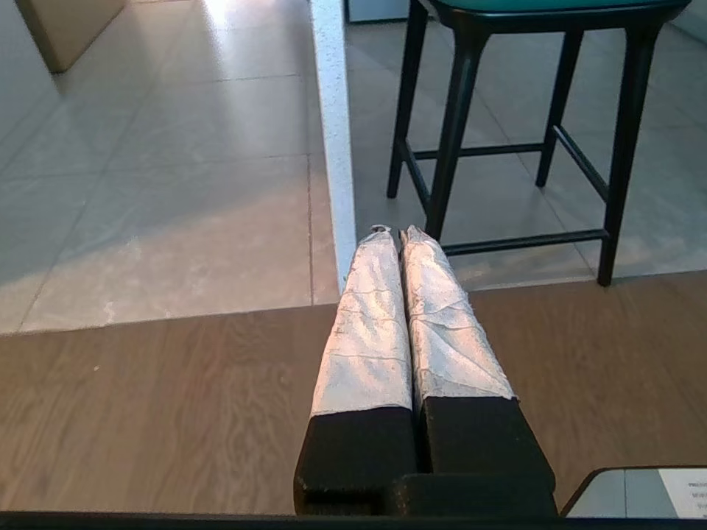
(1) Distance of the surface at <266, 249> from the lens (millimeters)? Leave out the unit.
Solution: 1140
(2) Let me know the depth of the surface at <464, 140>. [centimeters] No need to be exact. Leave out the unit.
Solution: 147
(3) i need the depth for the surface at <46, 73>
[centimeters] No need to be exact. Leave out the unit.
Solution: 169
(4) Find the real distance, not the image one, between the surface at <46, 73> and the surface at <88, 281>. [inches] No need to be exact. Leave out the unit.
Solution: 42
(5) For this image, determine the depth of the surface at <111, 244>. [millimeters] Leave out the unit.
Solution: 1173
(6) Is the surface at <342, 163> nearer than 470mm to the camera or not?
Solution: no
